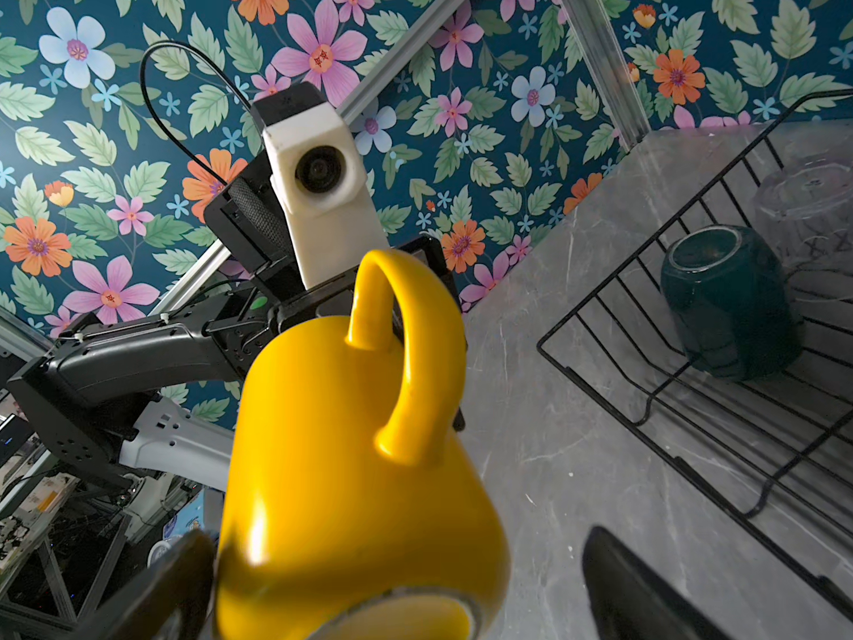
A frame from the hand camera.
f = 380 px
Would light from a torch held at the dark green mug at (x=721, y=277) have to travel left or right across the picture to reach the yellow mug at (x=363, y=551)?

left

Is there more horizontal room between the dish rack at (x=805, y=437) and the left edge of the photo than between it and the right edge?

yes

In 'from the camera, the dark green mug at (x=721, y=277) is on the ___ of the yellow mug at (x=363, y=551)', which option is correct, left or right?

right

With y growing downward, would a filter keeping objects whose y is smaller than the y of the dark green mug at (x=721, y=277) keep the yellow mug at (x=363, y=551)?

no

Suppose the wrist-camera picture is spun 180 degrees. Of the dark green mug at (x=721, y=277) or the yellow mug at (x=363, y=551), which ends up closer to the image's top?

the yellow mug

